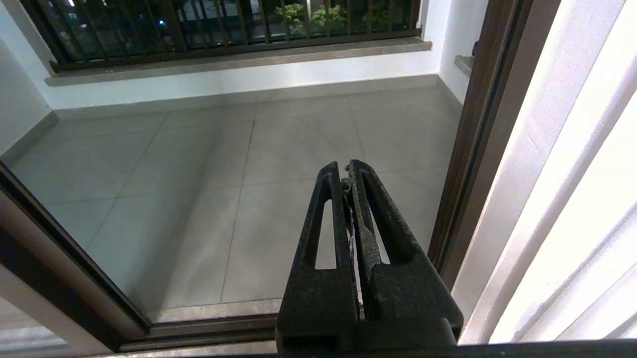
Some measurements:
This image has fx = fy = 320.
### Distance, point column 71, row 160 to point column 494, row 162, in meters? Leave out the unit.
1.941

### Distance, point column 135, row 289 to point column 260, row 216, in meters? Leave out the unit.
0.506

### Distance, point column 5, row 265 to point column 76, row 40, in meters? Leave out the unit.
1.924

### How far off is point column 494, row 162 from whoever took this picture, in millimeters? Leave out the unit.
538

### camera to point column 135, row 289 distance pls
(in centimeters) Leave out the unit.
112.0

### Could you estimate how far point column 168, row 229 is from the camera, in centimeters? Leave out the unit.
128.5

